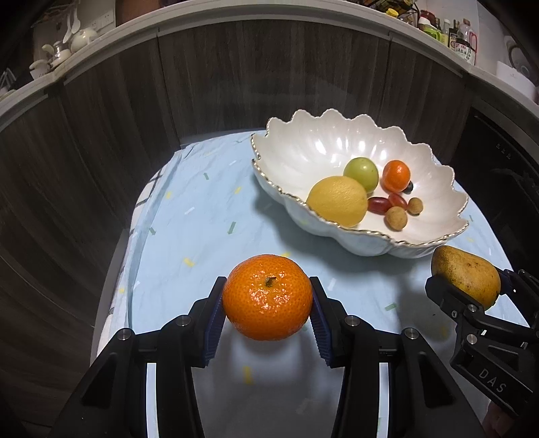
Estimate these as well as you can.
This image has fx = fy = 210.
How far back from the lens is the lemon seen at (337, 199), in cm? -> 17.8
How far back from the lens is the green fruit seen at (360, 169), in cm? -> 22.4
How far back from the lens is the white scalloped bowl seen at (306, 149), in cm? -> 29.5
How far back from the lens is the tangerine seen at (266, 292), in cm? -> 8.6
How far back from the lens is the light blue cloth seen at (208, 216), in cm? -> 23.1
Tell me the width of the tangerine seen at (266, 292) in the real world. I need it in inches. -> 1.7
